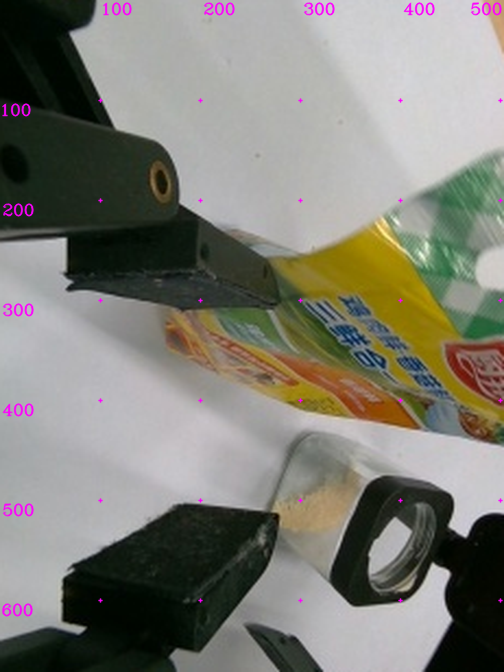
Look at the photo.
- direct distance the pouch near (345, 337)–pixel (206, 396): 15.2 cm.
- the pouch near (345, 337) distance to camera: 12.9 cm.
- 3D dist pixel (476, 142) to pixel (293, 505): 28.0 cm.
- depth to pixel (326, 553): 26.0 cm.
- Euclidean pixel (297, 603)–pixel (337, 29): 38.0 cm.
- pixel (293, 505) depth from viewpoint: 29.3 cm.
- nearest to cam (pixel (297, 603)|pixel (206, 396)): Pixel (206, 396).
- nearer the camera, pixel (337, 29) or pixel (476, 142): Pixel (337, 29).
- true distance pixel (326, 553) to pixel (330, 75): 26.4 cm.
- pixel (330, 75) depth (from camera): 26.4 cm.
